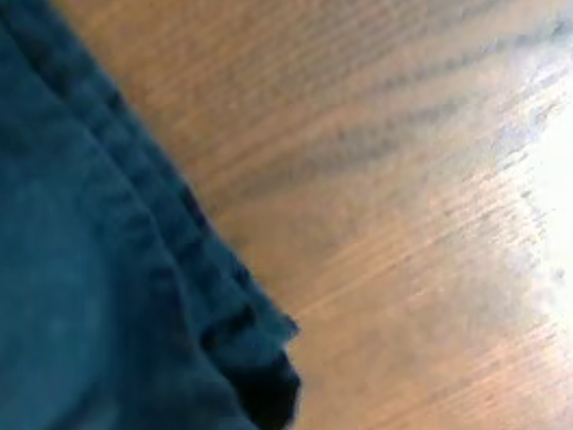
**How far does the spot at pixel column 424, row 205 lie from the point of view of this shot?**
roughly 7.7 inches

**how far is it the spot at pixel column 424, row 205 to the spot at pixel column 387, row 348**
roughly 1.7 inches

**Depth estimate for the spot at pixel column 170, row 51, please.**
roughly 6.8 inches

